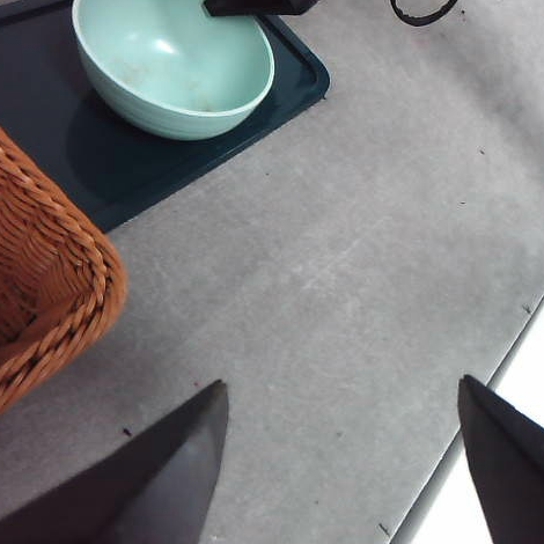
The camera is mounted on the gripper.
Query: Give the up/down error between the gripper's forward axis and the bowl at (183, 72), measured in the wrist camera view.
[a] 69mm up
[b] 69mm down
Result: a
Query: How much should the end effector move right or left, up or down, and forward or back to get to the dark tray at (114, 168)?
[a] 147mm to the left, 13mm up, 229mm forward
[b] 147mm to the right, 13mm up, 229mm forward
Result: a
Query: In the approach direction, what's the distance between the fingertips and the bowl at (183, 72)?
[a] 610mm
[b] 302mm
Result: b
